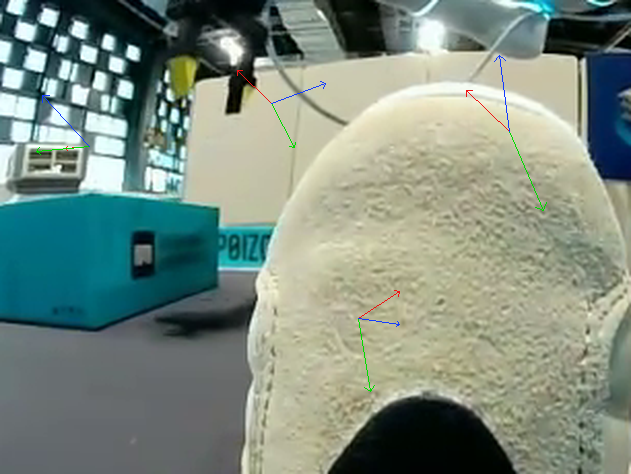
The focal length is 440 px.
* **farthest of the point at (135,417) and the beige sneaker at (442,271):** the point at (135,417)
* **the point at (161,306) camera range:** 57.0 centimeters
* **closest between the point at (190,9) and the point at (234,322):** the point at (190,9)
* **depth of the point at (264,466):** 6.1 centimeters
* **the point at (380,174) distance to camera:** 6.3 centimeters
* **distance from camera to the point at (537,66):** 191.7 centimeters
